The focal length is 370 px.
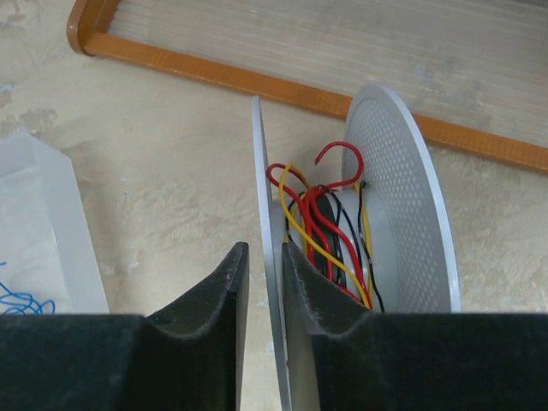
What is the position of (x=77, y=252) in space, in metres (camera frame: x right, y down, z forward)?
(-0.162, 0.038, 0.302)

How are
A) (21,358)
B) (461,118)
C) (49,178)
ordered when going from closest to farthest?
(21,358) → (49,178) → (461,118)

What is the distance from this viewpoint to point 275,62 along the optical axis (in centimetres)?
36.1

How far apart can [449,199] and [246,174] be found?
0.184 m

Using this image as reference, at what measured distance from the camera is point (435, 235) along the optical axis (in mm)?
161

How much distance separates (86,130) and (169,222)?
0.124 meters

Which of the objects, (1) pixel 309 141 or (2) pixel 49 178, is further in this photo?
(1) pixel 309 141

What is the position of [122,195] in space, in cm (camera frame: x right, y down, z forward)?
(-14.0, -0.9, 34.2)

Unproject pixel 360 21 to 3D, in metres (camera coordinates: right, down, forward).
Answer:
(0.084, -0.180, 0.366)

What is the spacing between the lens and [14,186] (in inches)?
13.55

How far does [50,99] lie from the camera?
36.1cm

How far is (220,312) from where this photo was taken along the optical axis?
0.269 ft

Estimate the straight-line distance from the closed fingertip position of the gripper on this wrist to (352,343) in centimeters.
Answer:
10.8

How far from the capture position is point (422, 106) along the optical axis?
1.143 feet

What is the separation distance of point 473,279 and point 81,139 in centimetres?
37.9

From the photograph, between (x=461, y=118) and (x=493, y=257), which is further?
(x=461, y=118)

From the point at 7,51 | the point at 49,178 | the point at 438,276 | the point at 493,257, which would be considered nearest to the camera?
the point at 438,276

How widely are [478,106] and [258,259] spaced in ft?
0.812

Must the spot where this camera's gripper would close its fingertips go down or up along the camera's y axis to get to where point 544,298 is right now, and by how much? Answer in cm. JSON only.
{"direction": "down", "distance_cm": 6.2}

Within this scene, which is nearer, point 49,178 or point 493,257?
point 49,178

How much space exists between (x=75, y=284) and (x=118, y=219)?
74 mm

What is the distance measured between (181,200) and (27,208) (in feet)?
0.477

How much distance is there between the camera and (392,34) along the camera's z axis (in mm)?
363

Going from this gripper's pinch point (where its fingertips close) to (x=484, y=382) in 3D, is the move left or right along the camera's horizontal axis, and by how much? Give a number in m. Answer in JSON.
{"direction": "right", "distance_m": 0.021}

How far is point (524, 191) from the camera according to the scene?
33.3 centimetres

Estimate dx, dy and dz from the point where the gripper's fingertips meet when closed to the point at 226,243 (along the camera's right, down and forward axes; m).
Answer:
(-0.039, 0.016, 0.182)

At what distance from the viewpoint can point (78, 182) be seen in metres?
0.345
